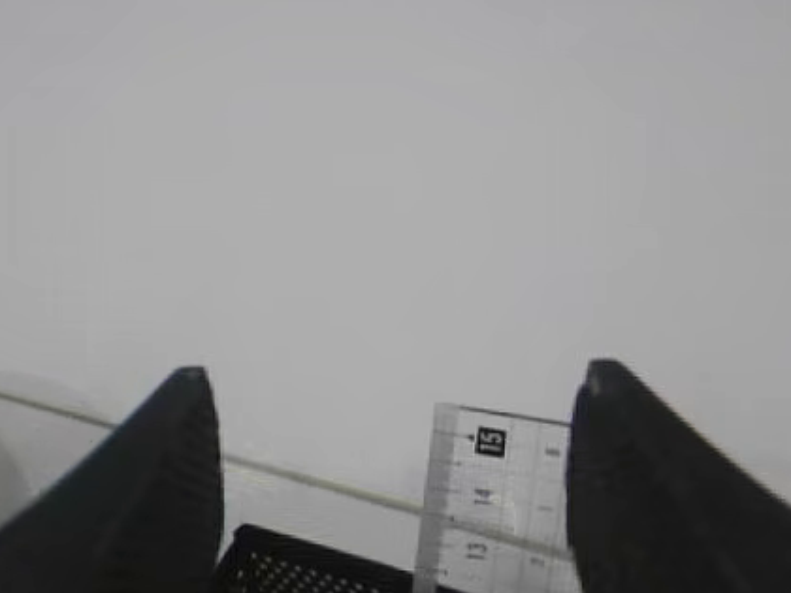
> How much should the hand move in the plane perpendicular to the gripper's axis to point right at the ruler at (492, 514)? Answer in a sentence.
Correction is 0.018 m to the right and 0.043 m down.
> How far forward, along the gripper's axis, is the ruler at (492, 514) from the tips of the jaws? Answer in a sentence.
I'd say 0.022 m.
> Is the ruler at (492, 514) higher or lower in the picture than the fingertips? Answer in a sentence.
In the picture, the ruler at (492, 514) appears lower than the fingertips.
